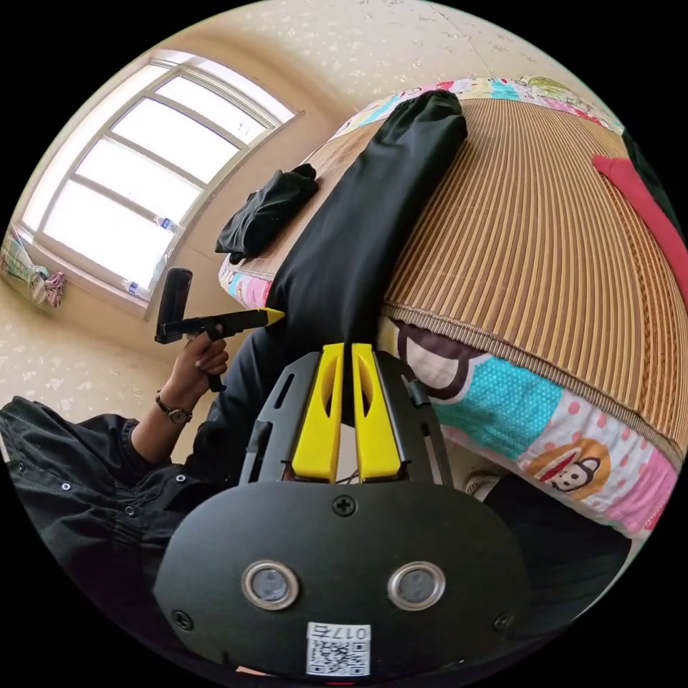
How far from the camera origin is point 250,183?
36.59 inches

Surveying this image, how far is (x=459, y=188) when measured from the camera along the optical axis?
160 mm

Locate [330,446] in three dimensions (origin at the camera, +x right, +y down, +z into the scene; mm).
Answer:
(-5, 33, 65)

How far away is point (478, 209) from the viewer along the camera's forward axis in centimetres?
14.0

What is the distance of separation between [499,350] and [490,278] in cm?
5.7

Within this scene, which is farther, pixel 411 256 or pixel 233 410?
pixel 233 410

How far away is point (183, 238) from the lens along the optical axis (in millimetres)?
858

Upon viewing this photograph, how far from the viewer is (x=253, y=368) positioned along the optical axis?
335 millimetres

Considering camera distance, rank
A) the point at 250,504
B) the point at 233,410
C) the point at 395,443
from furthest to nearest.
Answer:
the point at 233,410 > the point at 395,443 > the point at 250,504

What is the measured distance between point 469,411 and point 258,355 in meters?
0.326

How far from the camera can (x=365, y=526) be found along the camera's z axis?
1.56 inches

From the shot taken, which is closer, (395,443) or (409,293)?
(395,443)

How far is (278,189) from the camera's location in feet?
1.288

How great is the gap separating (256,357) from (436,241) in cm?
32.1

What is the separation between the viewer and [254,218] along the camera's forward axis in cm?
38.7

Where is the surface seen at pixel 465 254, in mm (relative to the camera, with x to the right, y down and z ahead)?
(102, -84, 140)

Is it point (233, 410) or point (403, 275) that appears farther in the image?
point (233, 410)

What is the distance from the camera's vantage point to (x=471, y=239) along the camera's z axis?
0.139 meters

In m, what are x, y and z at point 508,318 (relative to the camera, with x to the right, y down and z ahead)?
(0.110, -0.023, 0.108)

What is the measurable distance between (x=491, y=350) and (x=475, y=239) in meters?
0.102

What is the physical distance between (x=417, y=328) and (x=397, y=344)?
2.2cm

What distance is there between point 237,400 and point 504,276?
39.6 centimetres

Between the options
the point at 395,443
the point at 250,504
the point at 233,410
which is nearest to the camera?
the point at 250,504
